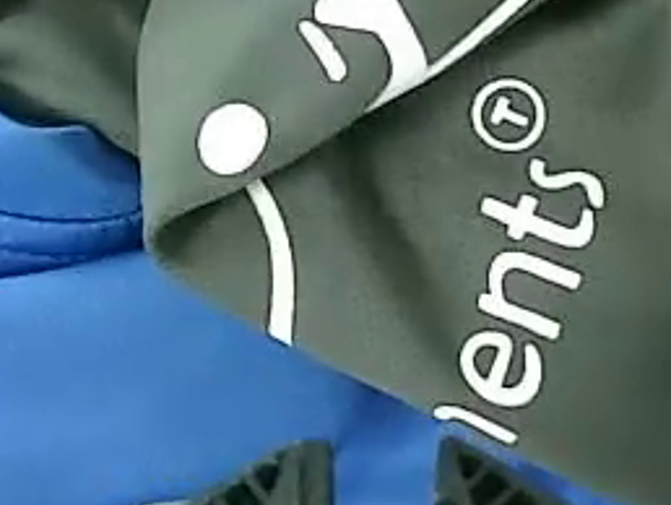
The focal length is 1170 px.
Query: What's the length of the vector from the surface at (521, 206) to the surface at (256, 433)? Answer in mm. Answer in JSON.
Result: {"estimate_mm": 58}
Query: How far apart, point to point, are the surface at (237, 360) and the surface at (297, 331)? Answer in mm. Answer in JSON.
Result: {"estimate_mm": 17}
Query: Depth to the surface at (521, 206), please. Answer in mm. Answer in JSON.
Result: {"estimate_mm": 189}
